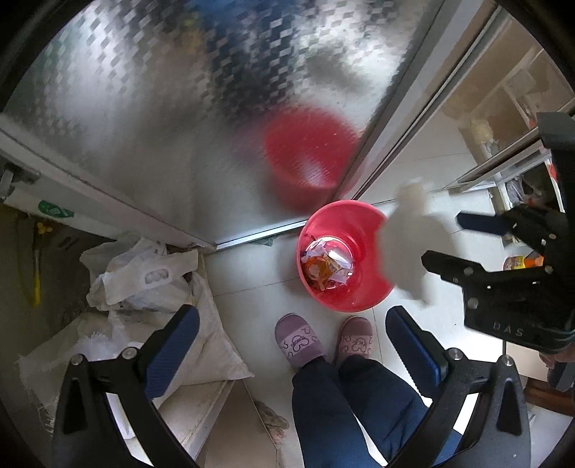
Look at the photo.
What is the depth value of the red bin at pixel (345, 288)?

Depth: 19.7 inches.

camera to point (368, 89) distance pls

5.2 inches, roughly.

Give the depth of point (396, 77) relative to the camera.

Approximately 4.6 inches.

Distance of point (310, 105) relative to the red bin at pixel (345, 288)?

Approximately 17.0 inches.

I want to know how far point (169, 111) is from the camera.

4.1 inches from the camera.

